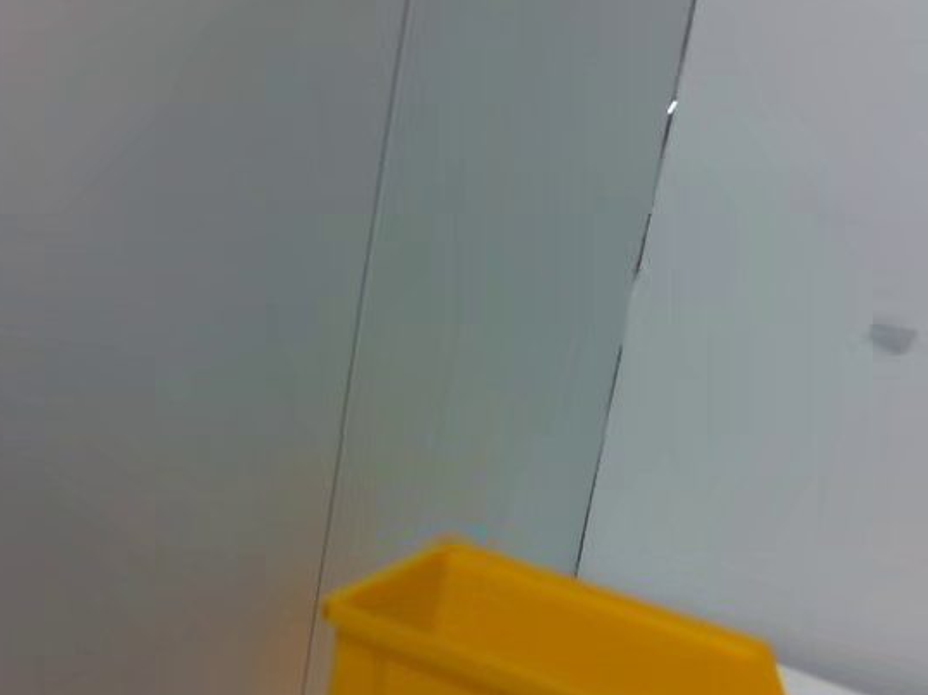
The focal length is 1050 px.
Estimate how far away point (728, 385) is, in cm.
86.6
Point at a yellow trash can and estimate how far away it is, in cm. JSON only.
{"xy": [482, 661], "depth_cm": 46.5}
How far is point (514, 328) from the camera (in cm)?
72.7
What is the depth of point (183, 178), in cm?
43.6
